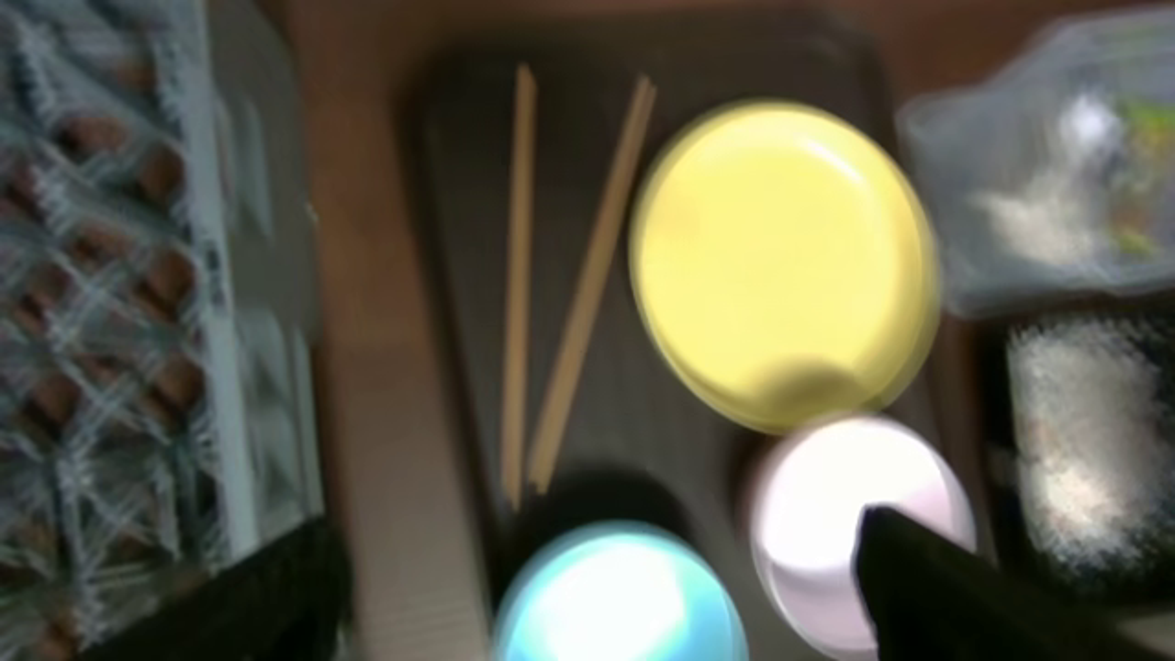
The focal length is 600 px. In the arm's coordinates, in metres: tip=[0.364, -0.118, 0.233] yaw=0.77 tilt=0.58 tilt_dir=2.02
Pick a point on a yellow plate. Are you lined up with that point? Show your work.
Yellow plate: at (784, 272)
Going straight down, the gripper lands at: (501, 429)
Gap right in the picture ≈ 0.168 m
Gap up in the picture ≈ 0.095 m
Picture right, in the arm's axes = (cos(yaw), sin(yaw)) = (cos(0.77), sin(0.77)) = (0.718, 0.696)
Picture up, in the arm's axes = (-sin(yaw), cos(yaw)) = (-0.696, 0.718)
Move = gap right × picture right + gap up × picture up = 0.168 × (0.718, 0.696) + 0.095 × (-0.696, 0.718) = (0.055, 0.185) m
Target = tip + move = (0.364, -0.118) + (0.055, 0.185) = (0.419, 0.067) m
Distance to move = √(0.055² + 0.185²) = 0.193 m
Lined up (within 0.02 m)? 0.193 ≥ 0.02, so no
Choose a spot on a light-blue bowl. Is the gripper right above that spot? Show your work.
Light-blue bowl: at (617, 597)
Going straight down, the gripper lands at: (501, 429)
Gap right in the picture ≈ 0.066 m
Gap up in the picture ≈ -0.092 m
Picture right, in the arm's axes = (cos(yaw), sin(yaw)) = (cos(0.77), sin(0.77)) = (0.718, 0.696)
Picture up, in the arm's axes = (-sin(yaw), cos(yaw)) = (-0.696, 0.718)
Move = gap right × picture right + gap up × picture up = 0.066 × (0.718, 0.696) + (-0.092) × (-0.696, 0.718) = (0.111, -0.020) m
Target = tip + move = (0.364, -0.118) + (0.111, -0.020) = (0.475, -0.138) m
Distance to move = √(0.111² + (-0.020)²) = 0.113 m
Lined up (within 0.02 m)? 0.113 ≥ 0.02, so no
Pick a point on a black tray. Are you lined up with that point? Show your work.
Black tray: at (654, 450)
Going straight down, the gripper lands at: (501, 429)
Gap right in the picture ≈ 0.087 m
Gap up in the picture ≈ -0.012 m
Picture right, in the arm's axes = (cos(yaw), sin(yaw)) = (cos(0.77), sin(0.77)) = (0.718, 0.696)
Picture up, in the arm's axes = (-sin(yaw), cos(yaw)) = (-0.696, 0.718)
Move = gap right × picture right + gap up × picture up = 0.087 × (0.718, 0.696) + (-0.012) × (-0.696, 0.718) = (0.071, 0.052) m
Target = tip + move = (0.364, -0.118) + (0.071, 0.052) = (0.435, -0.066) m
Distance to move = √(0.071² + 0.052²) = 0.088 m
Lined up (within 0.02 m)? 0.088 ≥ 0.02, so no
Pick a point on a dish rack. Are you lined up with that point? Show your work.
Dish rack: at (160, 296)
Going straight down, the gripper lands at: (501, 429)
Gap right in the picture ≈ -0.171 m
Gap up in the picture ≈ 0.066 m
Picture right, in the arm's axes = (cos(yaw), sin(yaw)) = (cos(0.77), sin(0.77)) = (0.718, 0.696)
Picture up, in the arm's axes = (-sin(yaw), cos(yaw)) = (-0.696, 0.718)
Move = gap right × picture right + gap up × picture up = -0.171 × (0.718, 0.696) + 0.066 × (-0.696, 0.718) = (-0.169, -0.072) m
Target = tip + move = (0.364, -0.118) + (-0.169, -0.072) = (0.195, -0.190) m
Distance to move = √((-0.169)² + (-0.072)²) = 0.184 m
Lined up (within 0.02 m)? 0.184 ≥ 0.02, so no
